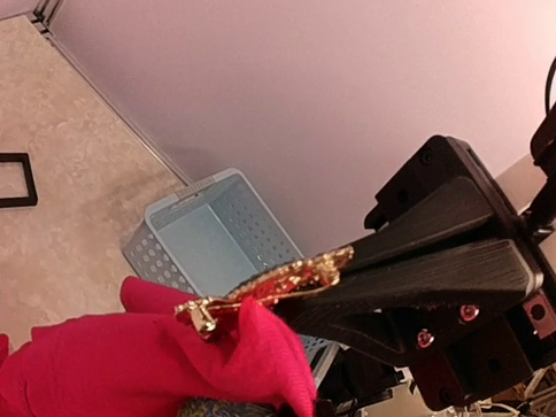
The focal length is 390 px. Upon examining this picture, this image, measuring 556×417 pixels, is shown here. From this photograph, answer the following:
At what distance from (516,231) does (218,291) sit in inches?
18.67

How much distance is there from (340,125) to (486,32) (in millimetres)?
249

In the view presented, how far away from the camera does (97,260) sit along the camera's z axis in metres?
0.444

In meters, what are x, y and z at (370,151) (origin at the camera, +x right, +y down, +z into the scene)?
(0.136, -0.085, 0.578)

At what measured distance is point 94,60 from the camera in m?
0.627

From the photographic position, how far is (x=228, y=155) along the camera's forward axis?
64.7 centimetres

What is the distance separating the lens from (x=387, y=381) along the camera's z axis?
483 mm

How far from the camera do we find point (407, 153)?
564 millimetres

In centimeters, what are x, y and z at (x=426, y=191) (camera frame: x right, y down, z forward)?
(5.9, -0.7, 15.2)

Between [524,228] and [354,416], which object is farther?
[354,416]

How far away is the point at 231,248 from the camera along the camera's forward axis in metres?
0.618

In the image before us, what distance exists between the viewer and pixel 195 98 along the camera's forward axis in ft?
2.013

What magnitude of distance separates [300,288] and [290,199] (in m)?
0.564

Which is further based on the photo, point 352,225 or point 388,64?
point 352,225

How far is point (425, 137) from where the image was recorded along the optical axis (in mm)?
545

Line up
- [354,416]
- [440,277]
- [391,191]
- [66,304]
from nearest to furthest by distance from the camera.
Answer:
[440,277] < [391,191] < [66,304] < [354,416]

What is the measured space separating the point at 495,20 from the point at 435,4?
0.084m

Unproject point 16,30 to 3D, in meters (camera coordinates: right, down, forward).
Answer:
(-0.419, -0.281, 0.505)

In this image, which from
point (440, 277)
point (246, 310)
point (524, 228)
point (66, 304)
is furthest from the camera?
point (66, 304)

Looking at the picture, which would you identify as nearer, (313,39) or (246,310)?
(246,310)

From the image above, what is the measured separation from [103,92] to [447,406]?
70.1 cm

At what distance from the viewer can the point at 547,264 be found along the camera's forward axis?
0.124 m

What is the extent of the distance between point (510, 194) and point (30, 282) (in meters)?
0.429
